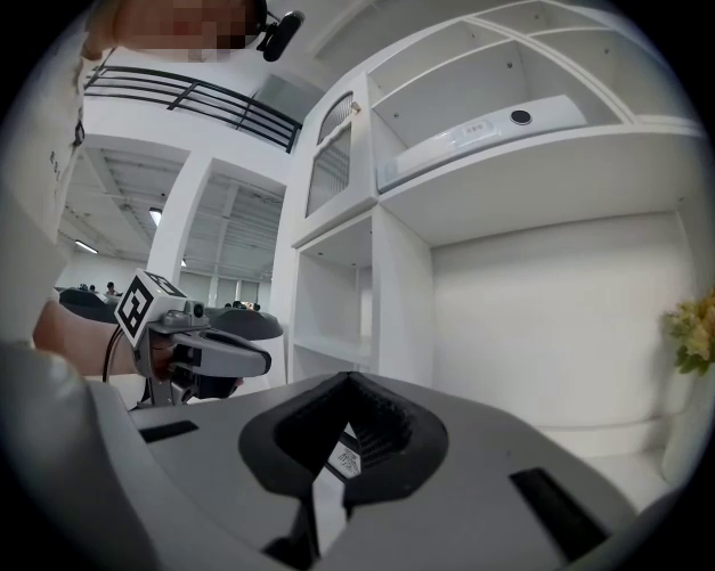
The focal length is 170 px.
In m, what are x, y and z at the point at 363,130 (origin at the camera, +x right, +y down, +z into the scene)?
(0.015, -0.348, 0.310)

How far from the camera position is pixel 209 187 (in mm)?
1555

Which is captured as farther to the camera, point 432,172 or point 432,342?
point 432,342

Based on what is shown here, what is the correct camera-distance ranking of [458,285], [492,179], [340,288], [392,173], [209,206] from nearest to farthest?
[492,179] < [392,173] < [458,285] < [340,288] < [209,206]

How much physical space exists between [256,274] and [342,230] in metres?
4.59

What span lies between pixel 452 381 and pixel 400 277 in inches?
11.88

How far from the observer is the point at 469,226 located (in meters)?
0.32

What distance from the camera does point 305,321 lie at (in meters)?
0.45

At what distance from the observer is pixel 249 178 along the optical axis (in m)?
1.39

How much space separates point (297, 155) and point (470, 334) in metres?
2.17

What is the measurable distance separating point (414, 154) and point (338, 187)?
0.592 ft

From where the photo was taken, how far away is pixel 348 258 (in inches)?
19.62

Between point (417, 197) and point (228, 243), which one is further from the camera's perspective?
point (228, 243)

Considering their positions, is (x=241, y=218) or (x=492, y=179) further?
(x=241, y=218)

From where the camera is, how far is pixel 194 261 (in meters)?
3.06

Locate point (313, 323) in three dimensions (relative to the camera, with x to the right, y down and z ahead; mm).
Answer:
(-124, 105, 463)

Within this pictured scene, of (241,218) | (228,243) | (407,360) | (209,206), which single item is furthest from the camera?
(228,243)

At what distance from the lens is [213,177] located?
1.37 metres

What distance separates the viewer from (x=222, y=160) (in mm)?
1097

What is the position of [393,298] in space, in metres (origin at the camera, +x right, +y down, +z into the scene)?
(0.059, 0.020, 0.275)

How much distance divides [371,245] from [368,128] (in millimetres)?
269

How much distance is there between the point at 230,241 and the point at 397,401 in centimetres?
401.4

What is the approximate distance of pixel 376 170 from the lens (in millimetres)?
277
